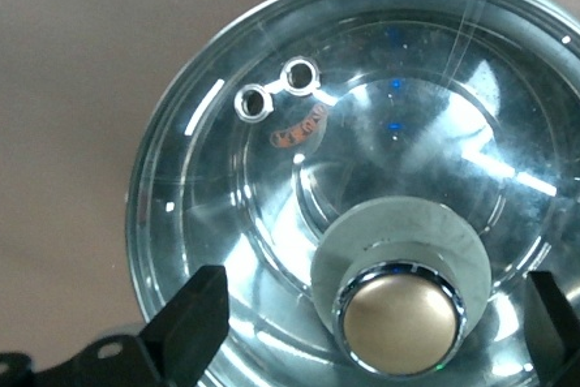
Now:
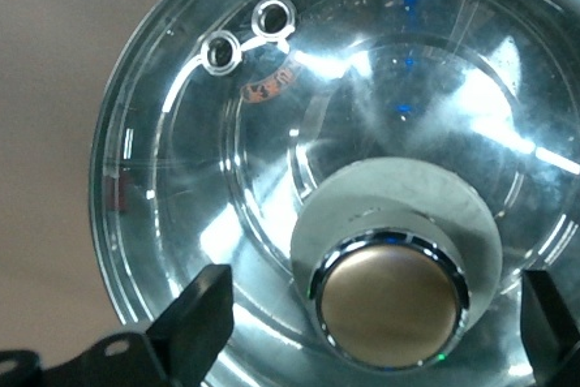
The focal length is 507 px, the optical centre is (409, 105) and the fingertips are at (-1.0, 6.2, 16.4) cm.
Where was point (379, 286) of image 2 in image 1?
[391, 308]
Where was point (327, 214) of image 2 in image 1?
[344, 243]
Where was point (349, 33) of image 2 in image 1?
[352, 67]
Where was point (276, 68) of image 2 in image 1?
[302, 118]
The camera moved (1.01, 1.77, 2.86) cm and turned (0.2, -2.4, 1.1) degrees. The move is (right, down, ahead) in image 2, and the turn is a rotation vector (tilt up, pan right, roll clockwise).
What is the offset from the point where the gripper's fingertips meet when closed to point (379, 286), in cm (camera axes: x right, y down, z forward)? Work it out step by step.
In image 1: (391, 308)
Lens distortion: small
Without the rotation = (391, 308) rotated by (-0.2, 2.4, -1.1) degrees = (416, 310)
Shift in x = 416 − 379 = 37 px
Pixels from centre = 416 − 409 = 7 px
Depth = (focal length × move right − pixels from centre × move ahead) / shift = (507 × 1.01 − 7 × 2.86) / 37 = (512.07 − 20.02) / 37 = 492.05 / 37 = 13.3 cm
Right of the camera = (x − centre x) × depth / focal length = (379 − 409) × 13.3 / 507 = -0.8 cm
Down from the camera = (y − centre y) × depth / focal length = (286 − 105) × 13.3 / 507 = 4.7 cm
Offset = (right, down, depth) − fingertips = (-0.8, 4.7, 13.3) − (-1.0, 6.2, 16.4) = (0.2, -1.5, -3.1) cm
Between the fingers? maybe
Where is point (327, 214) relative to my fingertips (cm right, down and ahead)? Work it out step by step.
In image 1: (344, 243)
Lens distortion: small
Without the rotation = (344, 243) rotated by (-0.2, 2.4, -1.1) degrees = (368, 245)
Shift in x = 368 − 327 = 41 px
Pixels from centre = 368 − 409 = -41 px
Depth = (focal length × move right − pixels from centre × move ahead) / shift = (507 × 1.01 − (-41) × 2.86) / 41 = (512.07 − (-117.26)) / 41 = 629.33 / 41 = 15.3 cm
Right of the camera = (x − centre x) × depth / focal length = (327 − 409) × 15.3 / 507 = -2.5 cm
Down from the camera = (y − centre y) × depth / focal length = (214 − 105) × 15.3 / 507 = 3.3 cm
Offset = (right, down, depth) − fingertips = (-2.5, 3.3, 15.3) − (-1.0, 6.2, 16.4) = (-1.5, -2.9, -1.1) cm
Between the fingers? no
